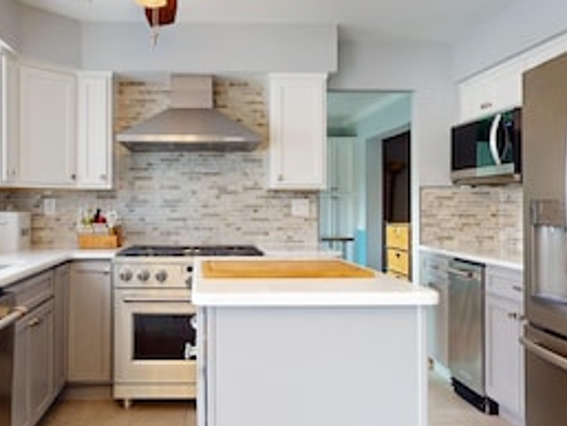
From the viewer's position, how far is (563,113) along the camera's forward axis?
2.15m

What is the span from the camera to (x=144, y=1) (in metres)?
1.89

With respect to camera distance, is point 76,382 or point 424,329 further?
point 76,382

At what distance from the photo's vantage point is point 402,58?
4198mm

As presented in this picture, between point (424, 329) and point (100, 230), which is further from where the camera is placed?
point (100, 230)

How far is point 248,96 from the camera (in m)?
3.98

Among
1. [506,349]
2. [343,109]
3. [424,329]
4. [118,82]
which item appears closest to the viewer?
[424,329]

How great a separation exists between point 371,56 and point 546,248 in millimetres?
2345

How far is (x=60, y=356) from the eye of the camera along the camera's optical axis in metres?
3.02

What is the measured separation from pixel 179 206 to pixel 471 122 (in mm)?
2051

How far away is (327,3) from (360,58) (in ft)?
2.98

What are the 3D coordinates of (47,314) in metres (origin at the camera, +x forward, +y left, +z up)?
(2.78, 1.26, -0.54)

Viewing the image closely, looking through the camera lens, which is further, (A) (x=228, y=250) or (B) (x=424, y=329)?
(A) (x=228, y=250)

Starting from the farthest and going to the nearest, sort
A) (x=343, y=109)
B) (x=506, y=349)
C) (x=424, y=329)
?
(x=343, y=109), (x=506, y=349), (x=424, y=329)

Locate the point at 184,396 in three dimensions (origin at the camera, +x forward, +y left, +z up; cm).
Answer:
(320, 60, -107)

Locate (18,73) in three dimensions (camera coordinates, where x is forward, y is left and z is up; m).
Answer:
(3.23, 1.67, 0.87)

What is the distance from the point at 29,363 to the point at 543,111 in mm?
2488

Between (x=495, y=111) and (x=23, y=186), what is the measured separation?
301cm

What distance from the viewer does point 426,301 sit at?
144cm

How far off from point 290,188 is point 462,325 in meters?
1.38

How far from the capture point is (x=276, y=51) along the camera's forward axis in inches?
144

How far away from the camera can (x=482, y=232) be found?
425 cm

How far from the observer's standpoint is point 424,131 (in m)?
4.23
